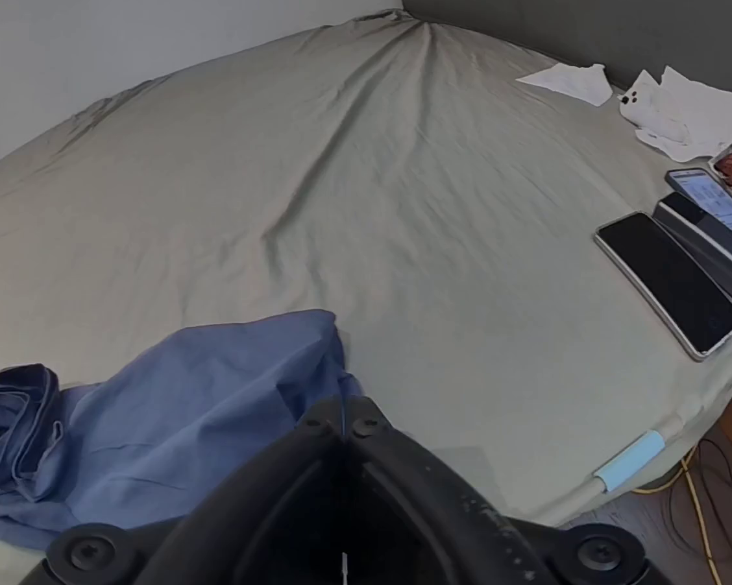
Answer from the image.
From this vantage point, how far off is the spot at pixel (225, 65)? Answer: The depth is 37.6 in.
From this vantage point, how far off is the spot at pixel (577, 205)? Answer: The depth is 13.1 in.
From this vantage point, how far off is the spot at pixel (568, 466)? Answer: The depth is 7.7 in.
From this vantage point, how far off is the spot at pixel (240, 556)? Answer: The depth is 2.0 in.
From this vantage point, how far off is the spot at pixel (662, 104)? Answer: The depth is 14.6 in.
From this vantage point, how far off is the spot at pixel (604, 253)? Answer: The depth is 11.5 in.
